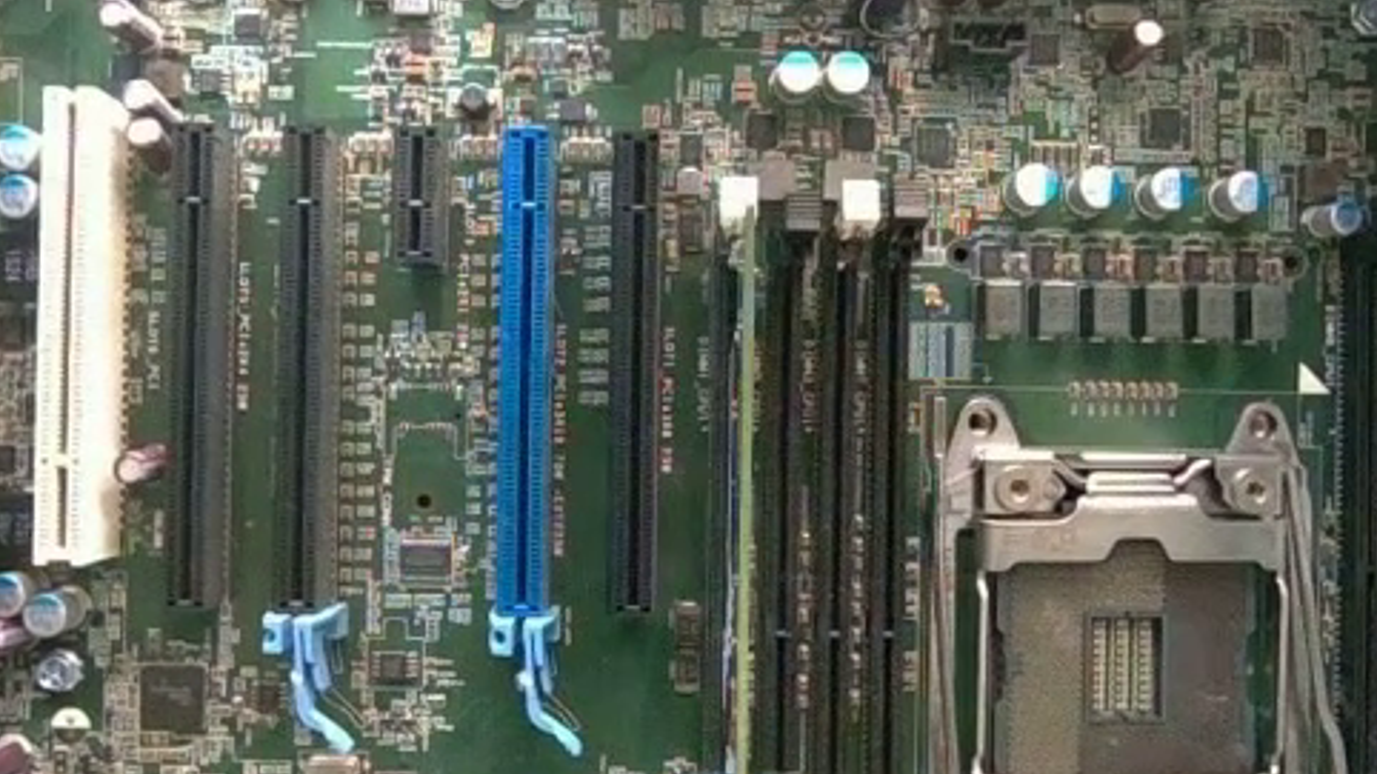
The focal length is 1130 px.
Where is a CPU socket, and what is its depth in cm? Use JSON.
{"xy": [1115, 664], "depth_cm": 22.0}
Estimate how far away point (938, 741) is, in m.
0.218
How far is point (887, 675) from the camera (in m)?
0.218
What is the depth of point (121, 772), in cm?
21.5
